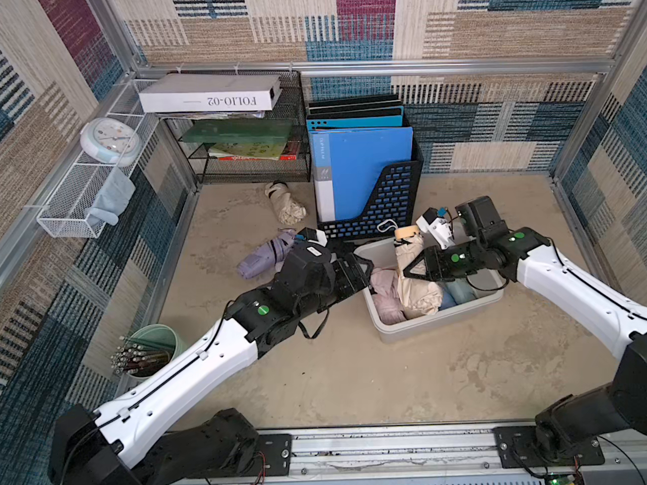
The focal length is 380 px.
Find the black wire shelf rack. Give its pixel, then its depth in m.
(273, 145), 1.040 m
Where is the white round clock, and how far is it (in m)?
(114, 142), 0.766 m
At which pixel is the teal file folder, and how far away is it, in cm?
(391, 116), 95.6 cm
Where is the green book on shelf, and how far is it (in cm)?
(210, 131), 99.4 cm
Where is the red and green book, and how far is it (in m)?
(289, 151), 1.034 m
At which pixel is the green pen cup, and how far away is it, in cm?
(153, 336), 78.3 cm
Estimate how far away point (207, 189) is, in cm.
124.2
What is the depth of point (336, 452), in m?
0.77
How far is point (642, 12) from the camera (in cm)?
85.4
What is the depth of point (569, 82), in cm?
102.5
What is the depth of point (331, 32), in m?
0.91
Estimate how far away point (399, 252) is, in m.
0.81
